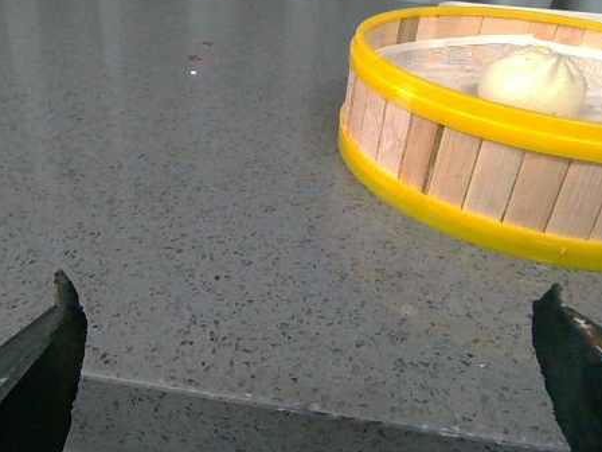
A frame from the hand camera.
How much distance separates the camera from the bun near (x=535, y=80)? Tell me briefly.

Maybe 303 millimeters.

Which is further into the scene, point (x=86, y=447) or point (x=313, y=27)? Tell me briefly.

I'd go with point (x=313, y=27).

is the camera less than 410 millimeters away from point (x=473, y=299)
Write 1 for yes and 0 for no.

1

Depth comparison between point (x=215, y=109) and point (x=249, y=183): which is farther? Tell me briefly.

Point (x=215, y=109) is deeper.

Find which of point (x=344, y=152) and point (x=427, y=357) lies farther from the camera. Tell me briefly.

Point (x=344, y=152) is further.

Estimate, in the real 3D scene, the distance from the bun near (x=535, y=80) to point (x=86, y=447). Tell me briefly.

It's about 286 millimeters.

